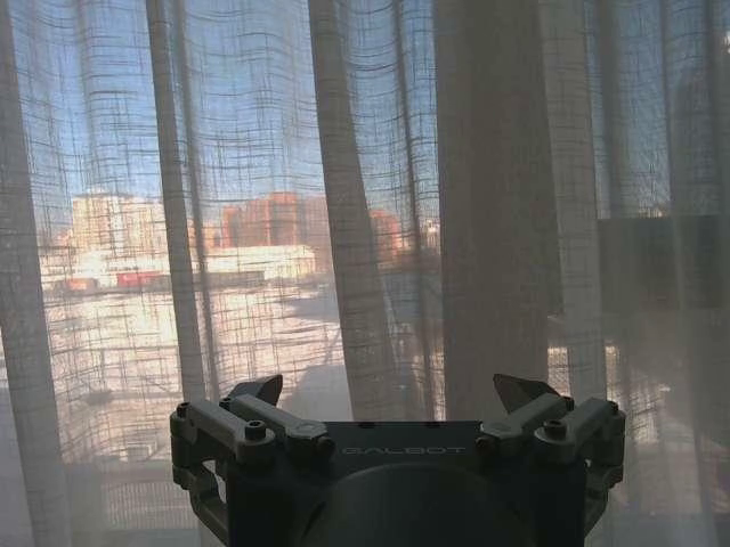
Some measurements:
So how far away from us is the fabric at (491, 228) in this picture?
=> 1.44 m
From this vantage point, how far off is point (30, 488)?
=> 1.48 m
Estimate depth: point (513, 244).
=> 1.44 m
